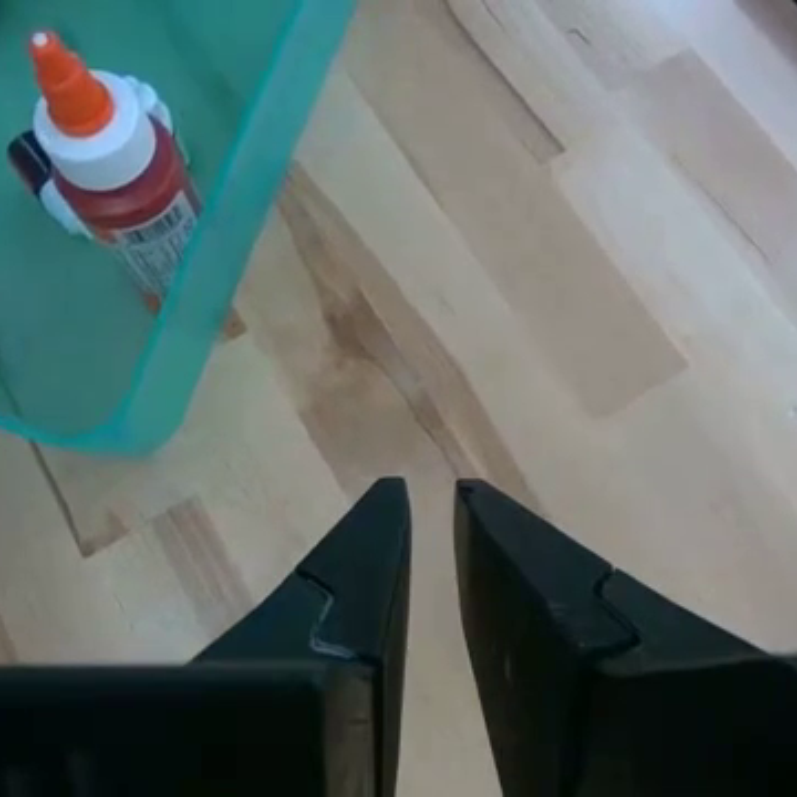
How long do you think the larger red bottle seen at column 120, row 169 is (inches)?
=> 2.4
